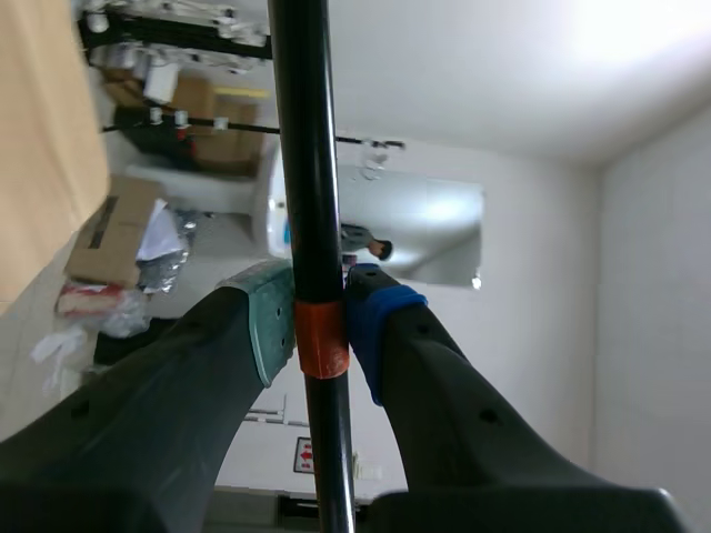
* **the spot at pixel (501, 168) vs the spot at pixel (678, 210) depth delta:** 0.5 m
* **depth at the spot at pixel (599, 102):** 1.9 m
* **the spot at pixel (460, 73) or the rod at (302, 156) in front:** The rod at (302, 156)
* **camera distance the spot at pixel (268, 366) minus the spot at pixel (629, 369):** -2.0 m
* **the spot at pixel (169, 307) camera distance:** 2.2 m
